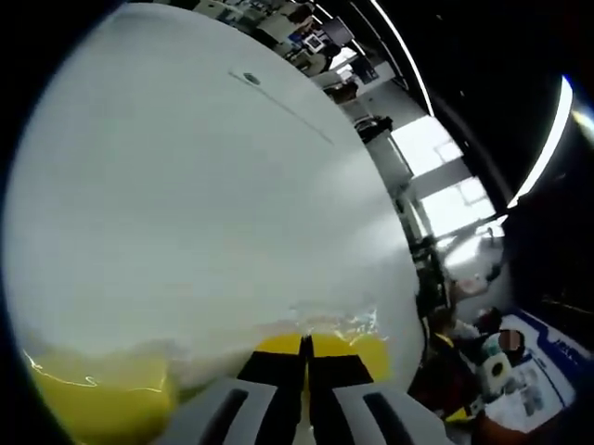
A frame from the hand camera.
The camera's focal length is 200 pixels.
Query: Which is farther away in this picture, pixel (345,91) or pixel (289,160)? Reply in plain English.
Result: Pixel (345,91).
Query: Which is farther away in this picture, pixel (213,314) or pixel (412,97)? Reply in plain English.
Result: Pixel (412,97).
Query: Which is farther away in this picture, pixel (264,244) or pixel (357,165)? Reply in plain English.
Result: Pixel (357,165).
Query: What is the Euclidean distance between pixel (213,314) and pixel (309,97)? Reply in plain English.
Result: Estimated: 60.6cm.
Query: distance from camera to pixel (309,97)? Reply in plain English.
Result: 47.3cm or so.
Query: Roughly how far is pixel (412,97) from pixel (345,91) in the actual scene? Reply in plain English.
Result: The distance is about 341.4cm.
